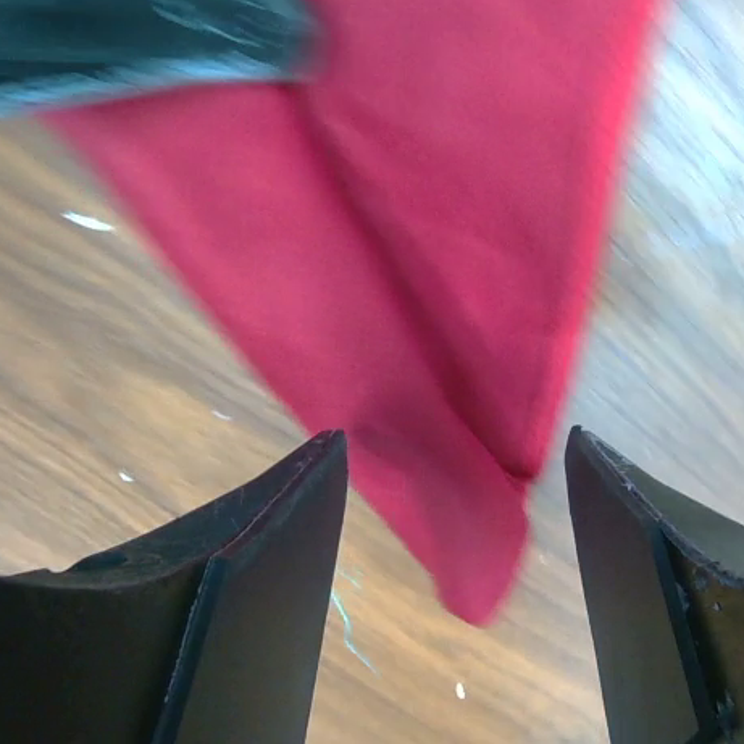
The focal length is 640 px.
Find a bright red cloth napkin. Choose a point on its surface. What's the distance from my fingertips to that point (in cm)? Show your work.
Where the fingertips would meet: pixel (454, 443), depth ≈ 14.9 cm
Bright red cloth napkin: pixel (384, 226), depth ≈ 16.9 cm
Forward = object depth - fingertip depth = 16.9 - 14.9 = 2.0 cm
Right of the fingertips ≈ -1.9 cm
Down from the fingertips ≈ -5.5 cm
Straight-line distance = √(forward² + right² + down²) = √(2.0² + (-1.9)² + (-5.5)²) = 6.2 cm
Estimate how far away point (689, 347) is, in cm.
17.8
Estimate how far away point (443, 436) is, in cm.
19.6
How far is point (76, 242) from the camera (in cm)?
17.9
